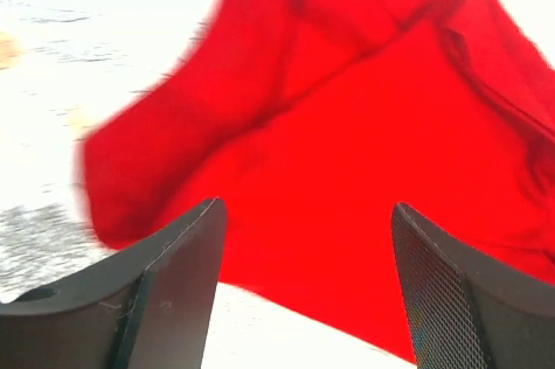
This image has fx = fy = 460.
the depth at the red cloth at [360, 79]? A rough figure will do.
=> Roughly 26cm.
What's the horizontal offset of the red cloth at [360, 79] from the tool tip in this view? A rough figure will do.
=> Close to 3cm right.
